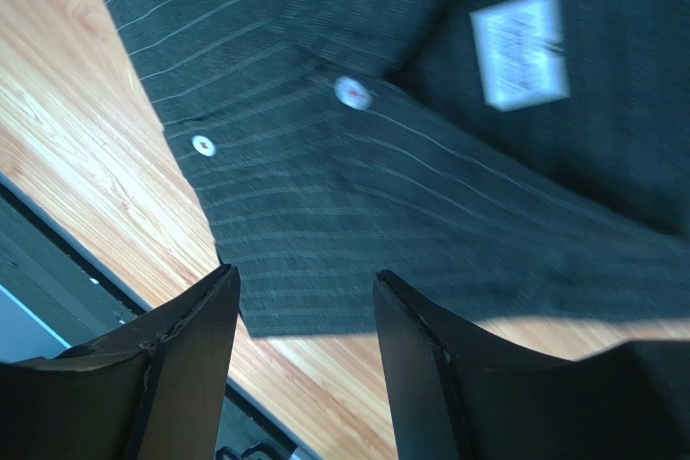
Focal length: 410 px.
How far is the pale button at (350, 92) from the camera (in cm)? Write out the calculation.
Real size ≈ 1.6 cm
Edges: (334, 82), (369, 105)
Size in pixels = √((369 − 334)² + (105 − 82)²) = 42 px
Distance from the camera = focal length × real size / size in pixels = 410 × 1.6 / 42 = 15.6 cm
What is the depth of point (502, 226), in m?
0.163
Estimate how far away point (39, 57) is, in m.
0.262
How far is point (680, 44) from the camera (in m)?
0.121
